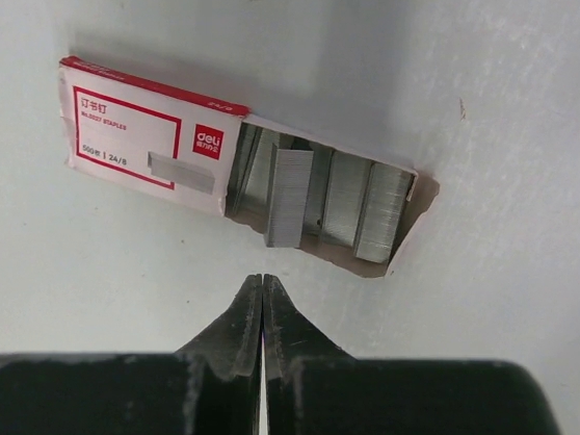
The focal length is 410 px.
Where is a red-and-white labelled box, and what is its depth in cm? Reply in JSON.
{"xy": [161, 139], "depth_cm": 13.6}
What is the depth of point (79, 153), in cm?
15.0
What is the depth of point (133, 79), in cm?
13.5
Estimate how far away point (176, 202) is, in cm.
14.7
